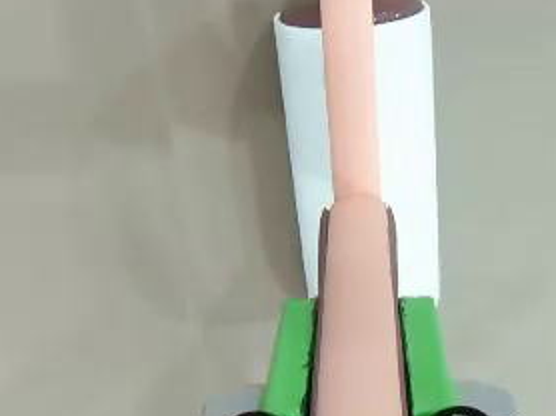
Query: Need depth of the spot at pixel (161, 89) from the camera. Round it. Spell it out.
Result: Twenty-one centimetres
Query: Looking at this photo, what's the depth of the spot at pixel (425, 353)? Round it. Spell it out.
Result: Thirteen centimetres
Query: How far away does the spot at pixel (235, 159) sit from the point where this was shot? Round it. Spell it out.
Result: Twenty-three centimetres
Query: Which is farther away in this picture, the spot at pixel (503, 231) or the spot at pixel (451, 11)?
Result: The spot at pixel (503, 231)
